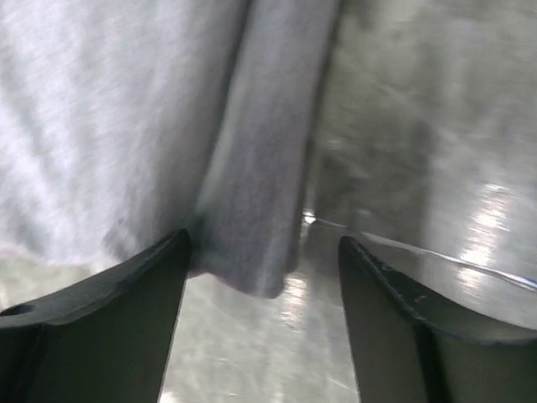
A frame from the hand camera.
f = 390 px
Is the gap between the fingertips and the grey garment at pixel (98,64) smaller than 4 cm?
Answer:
nope
